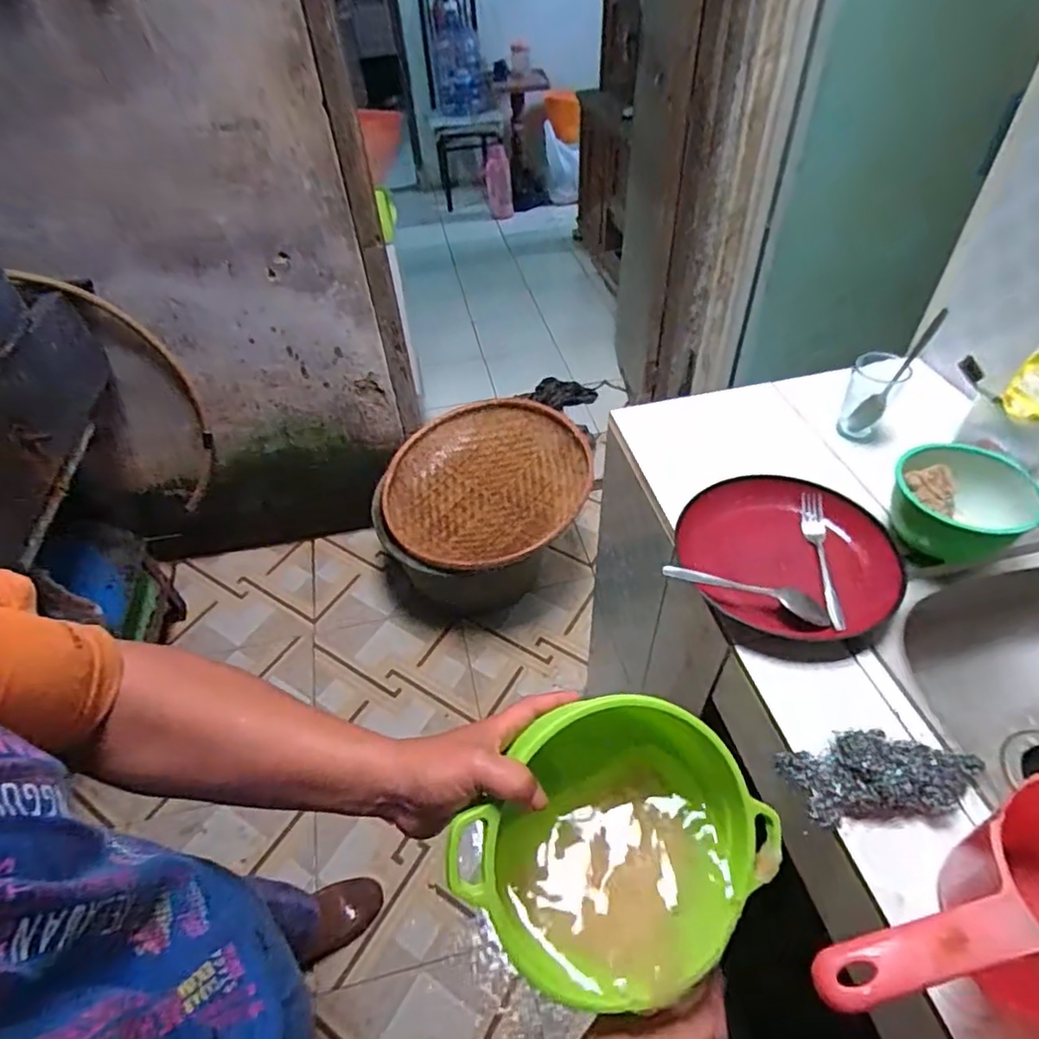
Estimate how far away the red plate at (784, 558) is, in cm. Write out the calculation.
Edges: (678, 516), (901, 602)
Real span ≈ 26.0 cm
Span in pixels = √((901 − 678)² + (602 − 516)²) = 239 px
Focal length ≈ 600 px
Distance = focal length × real span / span in pixels = 600 × 26.0 / 239 = 65.3 cm
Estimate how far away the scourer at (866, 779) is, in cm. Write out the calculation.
Edges: (782, 779), (981, 762)
Real span ≈ 16.3 cm
Span in pixels = √((981 − 782)² + (779 − 762)²) = 200 px
Distance = focal length × real span / span in pixels = 600 × 16.3 / 200 = 48.9 cm
